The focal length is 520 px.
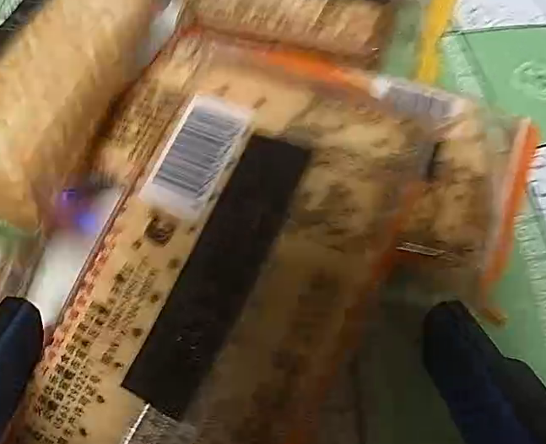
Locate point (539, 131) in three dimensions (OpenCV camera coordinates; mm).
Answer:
(89, -27, 154)

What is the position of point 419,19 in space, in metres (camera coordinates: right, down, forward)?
(0.052, -0.068, 0.164)

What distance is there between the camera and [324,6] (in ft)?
0.541

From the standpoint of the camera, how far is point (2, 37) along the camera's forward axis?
13.3 centimetres

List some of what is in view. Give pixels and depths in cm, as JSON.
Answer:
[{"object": "barcode", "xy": [197, 157], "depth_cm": 10.7}]

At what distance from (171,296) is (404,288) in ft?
0.199

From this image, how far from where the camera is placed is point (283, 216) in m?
0.100

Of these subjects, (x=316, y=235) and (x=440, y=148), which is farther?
(x=440, y=148)

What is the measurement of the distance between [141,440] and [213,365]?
2.1 cm

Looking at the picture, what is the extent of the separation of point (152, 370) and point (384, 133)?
0.065 m

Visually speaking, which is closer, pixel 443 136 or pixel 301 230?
pixel 301 230

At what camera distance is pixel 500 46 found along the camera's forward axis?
0.176 metres

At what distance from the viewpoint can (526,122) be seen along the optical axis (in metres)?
0.142

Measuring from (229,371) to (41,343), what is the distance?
0.136ft

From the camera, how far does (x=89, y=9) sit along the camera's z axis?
0.448 ft

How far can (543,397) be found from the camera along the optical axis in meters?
0.077

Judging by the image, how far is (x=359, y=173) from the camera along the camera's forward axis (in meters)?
0.100
